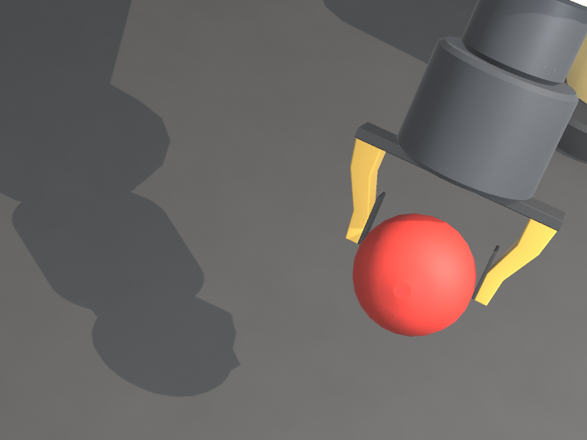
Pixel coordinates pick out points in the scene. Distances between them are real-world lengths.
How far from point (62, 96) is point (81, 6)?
0.378 feet

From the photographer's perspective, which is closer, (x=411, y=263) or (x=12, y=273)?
(x=411, y=263)

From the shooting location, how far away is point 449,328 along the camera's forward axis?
2.602 feet

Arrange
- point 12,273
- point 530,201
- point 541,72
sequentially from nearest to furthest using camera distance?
point 541,72 < point 530,201 < point 12,273

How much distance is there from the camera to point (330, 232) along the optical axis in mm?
840

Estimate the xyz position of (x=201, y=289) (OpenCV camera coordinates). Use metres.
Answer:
(-0.064, 0.049, 0.791)

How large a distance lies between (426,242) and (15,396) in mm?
297

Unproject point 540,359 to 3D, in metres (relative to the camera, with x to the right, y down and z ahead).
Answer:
(0.171, 0.097, 0.784)

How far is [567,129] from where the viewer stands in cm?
90.8

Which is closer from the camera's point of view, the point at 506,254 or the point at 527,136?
the point at 527,136

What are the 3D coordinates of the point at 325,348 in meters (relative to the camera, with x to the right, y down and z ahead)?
(0.022, 0.088, 0.769)

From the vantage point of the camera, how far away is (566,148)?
0.920 metres

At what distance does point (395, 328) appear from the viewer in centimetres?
59.6

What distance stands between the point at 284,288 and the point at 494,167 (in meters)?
0.278

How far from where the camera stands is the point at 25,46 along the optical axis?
3.078 feet

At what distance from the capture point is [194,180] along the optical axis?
33.84 inches

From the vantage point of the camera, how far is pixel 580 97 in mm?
919

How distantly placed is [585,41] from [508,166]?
382mm

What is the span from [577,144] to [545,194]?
5.4cm

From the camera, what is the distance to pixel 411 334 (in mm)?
599

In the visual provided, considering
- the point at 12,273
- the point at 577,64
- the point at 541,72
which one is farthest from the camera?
the point at 577,64

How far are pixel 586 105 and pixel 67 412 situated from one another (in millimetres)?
480

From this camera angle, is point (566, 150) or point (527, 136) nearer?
point (527, 136)
